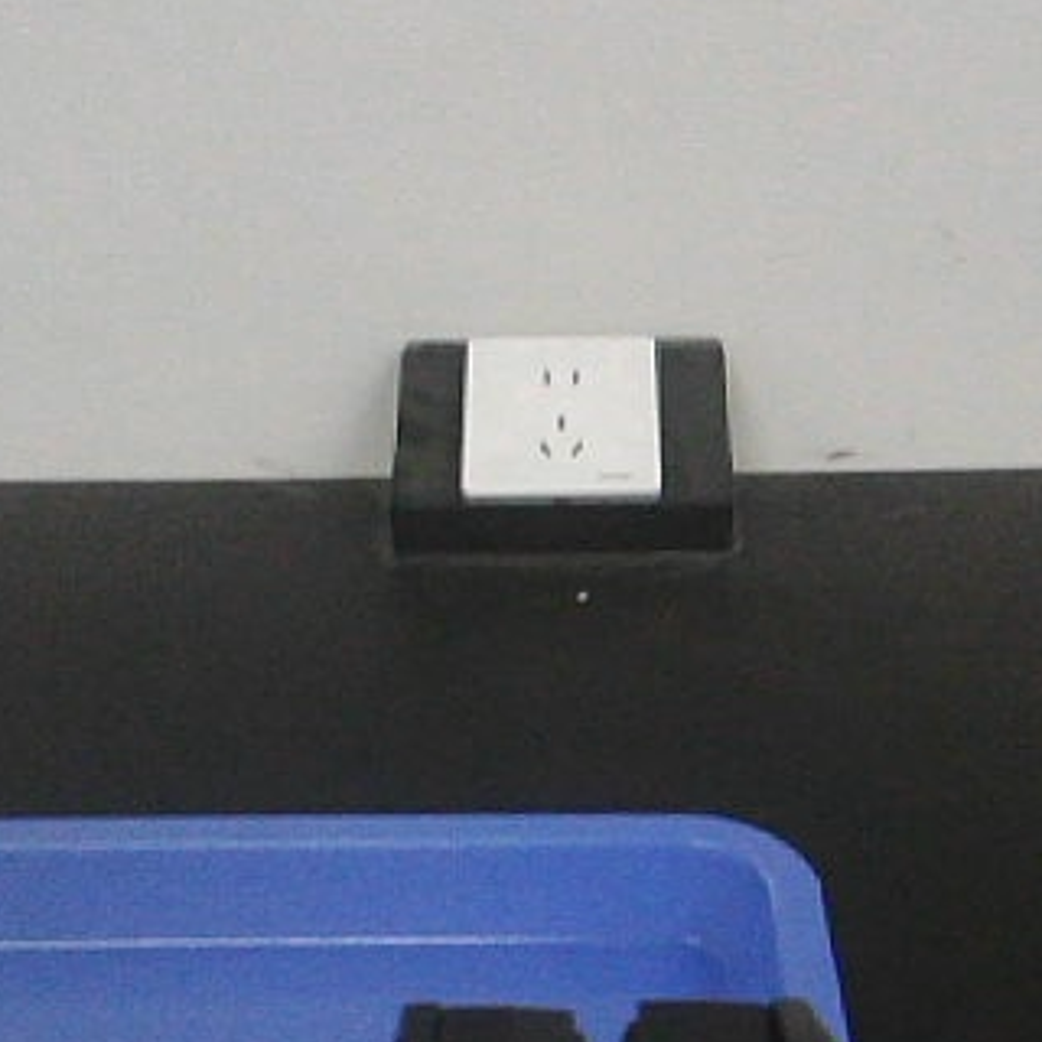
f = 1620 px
Estimate the wall socket at x=561, y=408's real width, not how big it looks in the image.
[a] 6 centimetres
[b] 8 centimetres
[c] 13 centimetres
[d] 20 centimetres
-> b
What's the distance to the blue tray at x=92, y=1040 from the camera position?
[a] 129 centimetres
[b] 75 centimetres
[c] 43 centimetres
-> c
